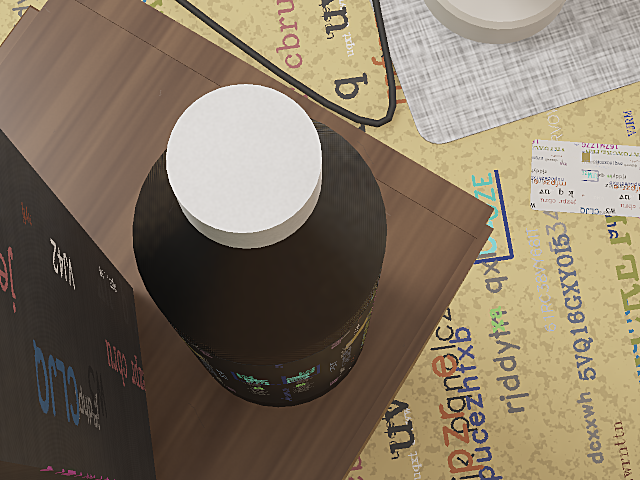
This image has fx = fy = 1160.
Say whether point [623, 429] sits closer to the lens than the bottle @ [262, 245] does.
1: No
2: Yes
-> 1
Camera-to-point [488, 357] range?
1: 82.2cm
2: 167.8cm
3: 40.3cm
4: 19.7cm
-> 1
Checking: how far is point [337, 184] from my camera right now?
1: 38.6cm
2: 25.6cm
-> 2
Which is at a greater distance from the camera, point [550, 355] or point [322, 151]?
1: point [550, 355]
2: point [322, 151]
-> 1
